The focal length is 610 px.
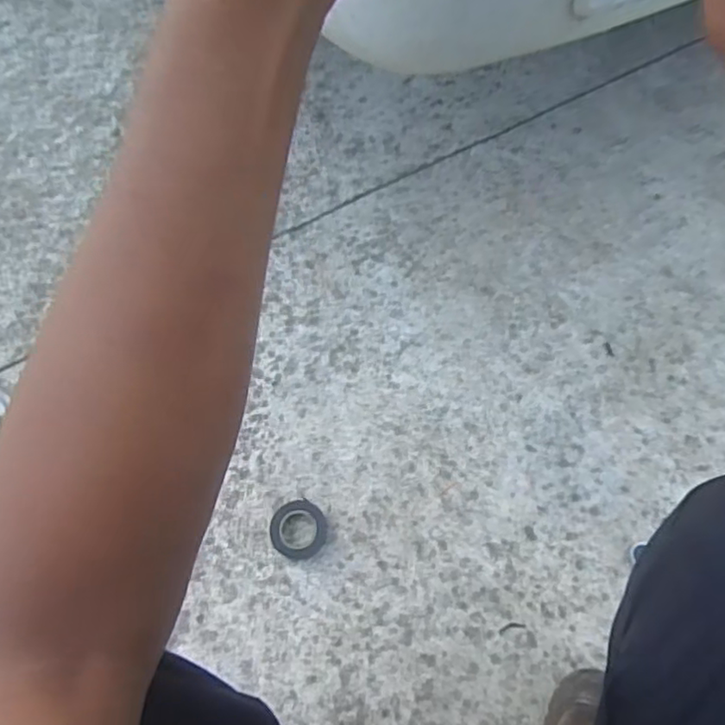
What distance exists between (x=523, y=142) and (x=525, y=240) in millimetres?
179

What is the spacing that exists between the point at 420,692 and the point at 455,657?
0.157 feet

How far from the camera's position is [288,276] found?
756mm

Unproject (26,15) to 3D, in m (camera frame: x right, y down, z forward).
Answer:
(-0.515, -0.531, 0.929)

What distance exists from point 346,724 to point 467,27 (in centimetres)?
60.2

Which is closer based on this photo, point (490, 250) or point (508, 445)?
point (508, 445)

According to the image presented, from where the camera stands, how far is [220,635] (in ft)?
2.032

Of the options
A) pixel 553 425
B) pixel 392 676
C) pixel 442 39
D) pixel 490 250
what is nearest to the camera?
pixel 442 39

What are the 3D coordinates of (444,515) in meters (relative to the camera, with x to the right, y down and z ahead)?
(0.089, 0.165, 0.651)

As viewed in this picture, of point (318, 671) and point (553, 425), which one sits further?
point (553, 425)

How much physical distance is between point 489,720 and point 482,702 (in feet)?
0.056

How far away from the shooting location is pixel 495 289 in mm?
732

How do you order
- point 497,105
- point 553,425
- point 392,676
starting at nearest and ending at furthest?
point 392,676 → point 553,425 → point 497,105

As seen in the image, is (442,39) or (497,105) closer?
(442,39)

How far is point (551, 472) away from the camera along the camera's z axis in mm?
651

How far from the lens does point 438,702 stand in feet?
1.960

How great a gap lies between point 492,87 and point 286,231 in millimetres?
389

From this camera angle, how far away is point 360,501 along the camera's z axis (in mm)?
664

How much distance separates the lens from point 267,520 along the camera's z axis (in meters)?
0.657

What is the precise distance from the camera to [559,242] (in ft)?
2.529

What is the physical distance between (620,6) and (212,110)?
0.312m

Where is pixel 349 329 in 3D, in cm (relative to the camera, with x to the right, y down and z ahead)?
(-1.6, -4.1, 74.0)

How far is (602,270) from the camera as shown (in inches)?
29.86
